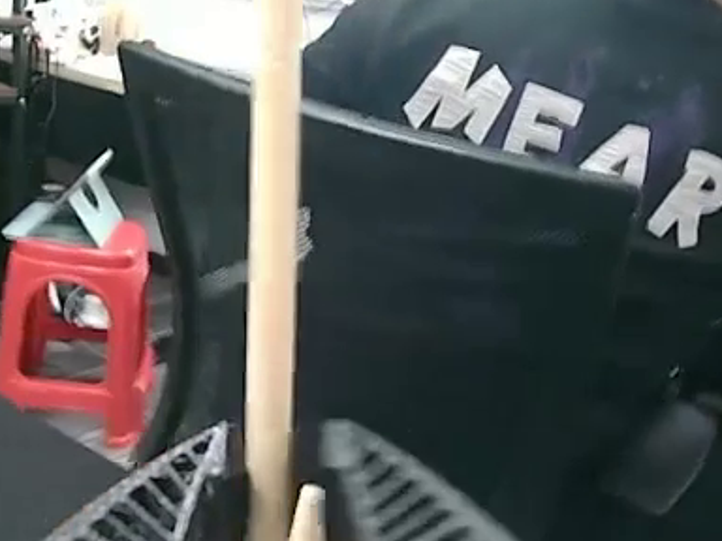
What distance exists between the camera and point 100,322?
1.984 metres

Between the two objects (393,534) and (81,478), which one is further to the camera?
(81,478)

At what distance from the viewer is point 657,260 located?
0.636m

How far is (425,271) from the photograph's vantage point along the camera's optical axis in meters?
0.602

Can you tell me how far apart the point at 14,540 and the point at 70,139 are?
2047 mm

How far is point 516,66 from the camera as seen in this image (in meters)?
0.650

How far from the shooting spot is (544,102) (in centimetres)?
64.4

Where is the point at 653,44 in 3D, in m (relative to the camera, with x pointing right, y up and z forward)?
(0.209, 0.162, 0.635)

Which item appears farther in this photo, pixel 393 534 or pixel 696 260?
pixel 696 260

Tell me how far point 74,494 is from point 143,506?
39.8 cm

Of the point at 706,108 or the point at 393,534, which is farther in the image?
the point at 706,108

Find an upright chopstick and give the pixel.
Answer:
(273,143)

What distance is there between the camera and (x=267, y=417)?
5.20 inches

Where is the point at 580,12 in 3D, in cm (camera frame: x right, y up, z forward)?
(15.9, 18.9, 64.5)

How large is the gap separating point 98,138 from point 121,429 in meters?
0.861

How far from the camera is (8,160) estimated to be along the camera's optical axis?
6.924ft

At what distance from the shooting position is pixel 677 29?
636 millimetres

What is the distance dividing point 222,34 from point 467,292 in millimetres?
2218
